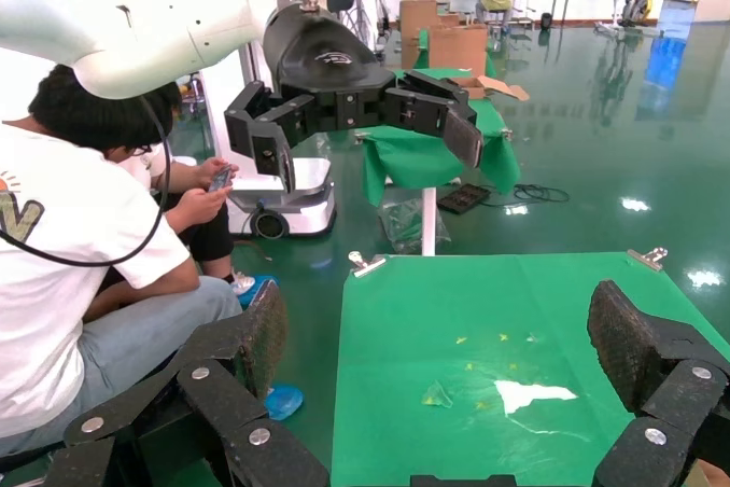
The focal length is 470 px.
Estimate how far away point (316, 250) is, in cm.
223.6
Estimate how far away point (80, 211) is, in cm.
77.0
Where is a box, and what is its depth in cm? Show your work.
Position in the image: (457, 43)
Edge pixels: (429, 50), (486, 50)
Apparent size = 486 - 429 = 57 px
Real size ≈ 32.9 cm
Depth = focal length · real size / apparent size = 470 · 32.9 / 57 = 271.3 cm
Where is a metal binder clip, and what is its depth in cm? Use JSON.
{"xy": [650, 259], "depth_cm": 90.1}
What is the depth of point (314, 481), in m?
0.073
